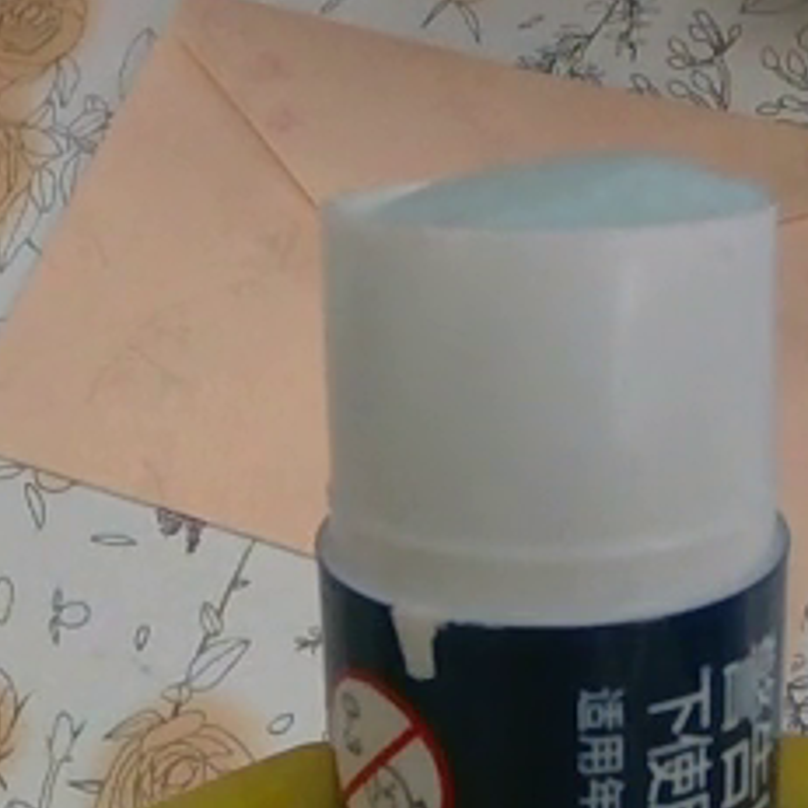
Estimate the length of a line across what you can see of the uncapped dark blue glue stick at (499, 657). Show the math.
Real size ≈ 2.3 cm
Endpoints: (327, 657), (781, 657)
Size in pixels = 781 - 327 = 454 px
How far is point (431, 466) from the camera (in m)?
0.063
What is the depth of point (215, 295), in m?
0.267
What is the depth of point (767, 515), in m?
0.069
